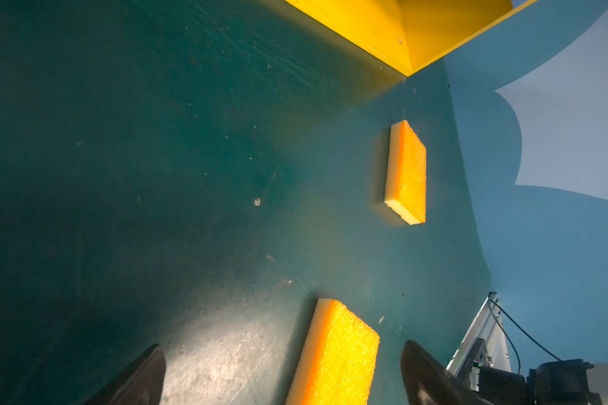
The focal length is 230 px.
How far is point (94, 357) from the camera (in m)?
0.10
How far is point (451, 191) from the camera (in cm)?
46.5
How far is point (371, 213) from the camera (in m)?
0.27
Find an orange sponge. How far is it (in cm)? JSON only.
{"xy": [405, 179], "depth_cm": 28.9}
